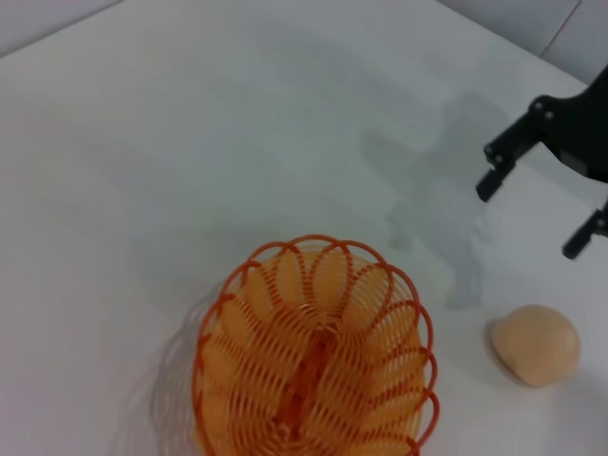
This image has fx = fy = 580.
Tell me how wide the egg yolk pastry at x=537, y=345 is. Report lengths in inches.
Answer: approx. 2.3 inches
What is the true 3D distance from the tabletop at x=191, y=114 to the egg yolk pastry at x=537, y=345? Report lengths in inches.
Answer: approx. 12.6 inches
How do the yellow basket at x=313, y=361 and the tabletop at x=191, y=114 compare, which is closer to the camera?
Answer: the yellow basket
